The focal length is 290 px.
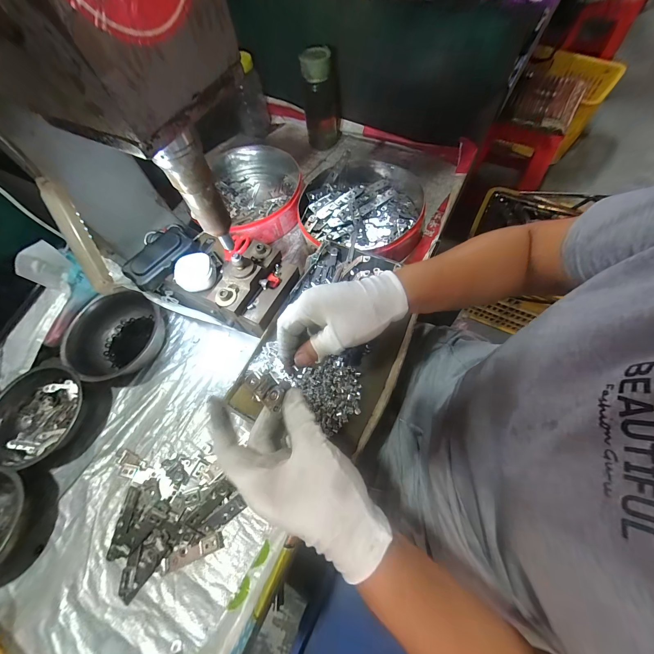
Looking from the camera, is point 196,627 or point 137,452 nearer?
point 196,627

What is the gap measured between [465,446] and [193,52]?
441 mm

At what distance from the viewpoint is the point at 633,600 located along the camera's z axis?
16.1 cm

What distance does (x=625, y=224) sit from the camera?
246 mm

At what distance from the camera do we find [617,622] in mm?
165

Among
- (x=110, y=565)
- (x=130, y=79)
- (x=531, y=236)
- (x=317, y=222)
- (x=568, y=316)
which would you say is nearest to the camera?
(x=130, y=79)

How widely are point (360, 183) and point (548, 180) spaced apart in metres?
1.94

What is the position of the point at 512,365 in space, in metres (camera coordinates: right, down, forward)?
(0.187, 0.039, 0.289)

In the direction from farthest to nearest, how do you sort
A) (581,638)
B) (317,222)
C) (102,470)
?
(317,222) > (102,470) > (581,638)

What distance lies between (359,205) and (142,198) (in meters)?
0.39

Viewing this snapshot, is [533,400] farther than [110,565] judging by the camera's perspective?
No

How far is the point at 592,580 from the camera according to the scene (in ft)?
0.59

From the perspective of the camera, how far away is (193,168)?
25.8cm

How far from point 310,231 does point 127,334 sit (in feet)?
1.30

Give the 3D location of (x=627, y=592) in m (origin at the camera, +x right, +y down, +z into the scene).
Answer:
(0.172, 0.152, 0.164)

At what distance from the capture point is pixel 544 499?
0.22 meters

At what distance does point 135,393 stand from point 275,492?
39.2 centimetres

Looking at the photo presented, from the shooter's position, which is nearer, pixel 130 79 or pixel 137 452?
pixel 130 79

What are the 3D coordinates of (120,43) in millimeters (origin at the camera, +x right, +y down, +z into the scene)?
(-109, -149, 151)

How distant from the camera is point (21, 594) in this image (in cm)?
36.7

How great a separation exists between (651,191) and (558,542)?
0.30m

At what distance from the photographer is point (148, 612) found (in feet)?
1.14

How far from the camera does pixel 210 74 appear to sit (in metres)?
0.20
